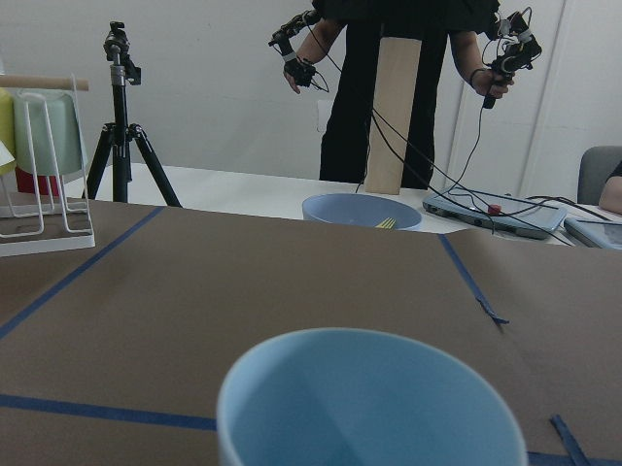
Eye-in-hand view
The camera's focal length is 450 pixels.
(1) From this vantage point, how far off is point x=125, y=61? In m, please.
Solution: 0.772 meters
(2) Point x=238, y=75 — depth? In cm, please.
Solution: 234.9 centimeters
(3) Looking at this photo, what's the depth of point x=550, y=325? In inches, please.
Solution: 16.5 inches
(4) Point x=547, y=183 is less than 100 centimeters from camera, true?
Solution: No
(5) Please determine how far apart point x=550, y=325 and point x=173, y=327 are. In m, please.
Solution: 0.338 meters
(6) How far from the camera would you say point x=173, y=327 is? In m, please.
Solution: 0.368 meters
